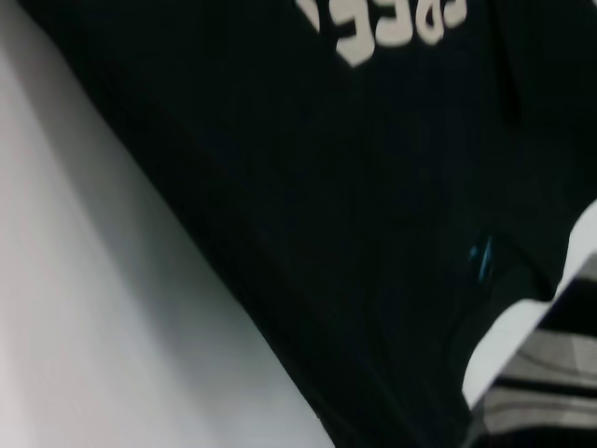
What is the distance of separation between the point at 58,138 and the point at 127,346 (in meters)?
0.069

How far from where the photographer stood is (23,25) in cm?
17.1

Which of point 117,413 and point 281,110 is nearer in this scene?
point 117,413

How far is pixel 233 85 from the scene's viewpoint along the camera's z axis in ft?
0.694

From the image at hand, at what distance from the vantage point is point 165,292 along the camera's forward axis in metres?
0.198

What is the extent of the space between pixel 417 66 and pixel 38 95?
0.602ft

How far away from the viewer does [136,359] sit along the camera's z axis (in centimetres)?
18.8

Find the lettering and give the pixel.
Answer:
[392,22]

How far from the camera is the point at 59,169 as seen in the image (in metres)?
0.175

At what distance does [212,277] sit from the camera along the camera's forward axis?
212mm

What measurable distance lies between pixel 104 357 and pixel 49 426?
24 millimetres

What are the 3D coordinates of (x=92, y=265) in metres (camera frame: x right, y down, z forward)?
(-0.063, 0.012, 0.180)

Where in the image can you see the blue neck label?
(480, 257)

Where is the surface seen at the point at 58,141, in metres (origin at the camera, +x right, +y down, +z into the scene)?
(-0.072, -0.026, 0.176)

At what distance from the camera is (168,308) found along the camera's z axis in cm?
19.8

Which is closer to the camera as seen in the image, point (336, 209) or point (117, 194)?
point (117, 194)

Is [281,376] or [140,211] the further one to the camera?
[281,376]

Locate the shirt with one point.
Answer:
(354, 206)

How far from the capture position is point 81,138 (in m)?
0.181

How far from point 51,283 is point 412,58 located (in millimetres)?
200
